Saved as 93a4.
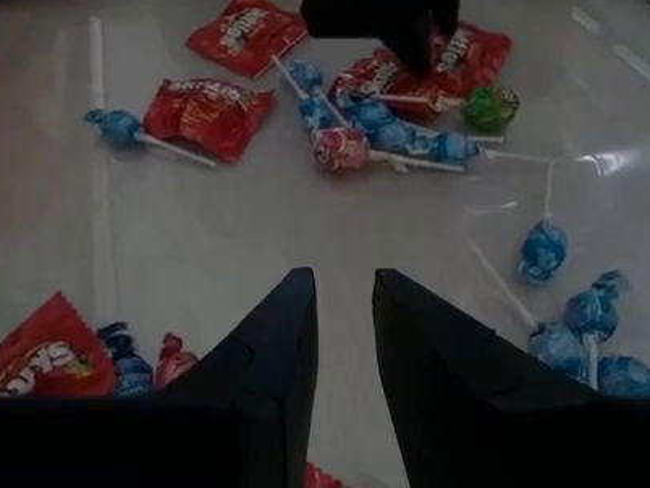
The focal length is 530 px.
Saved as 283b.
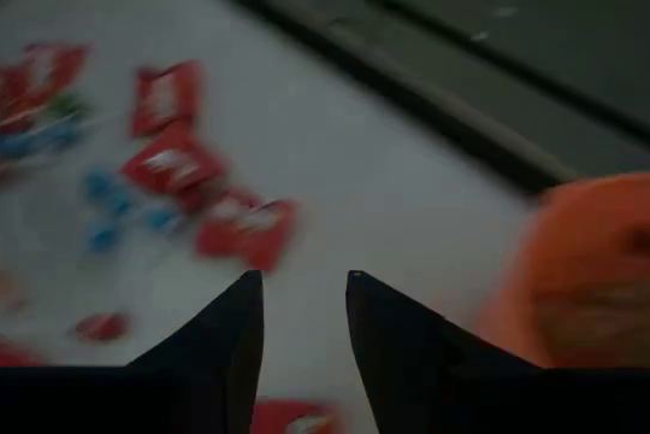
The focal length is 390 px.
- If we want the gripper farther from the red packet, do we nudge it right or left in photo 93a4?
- Right.
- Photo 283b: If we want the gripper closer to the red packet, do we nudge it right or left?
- Left.
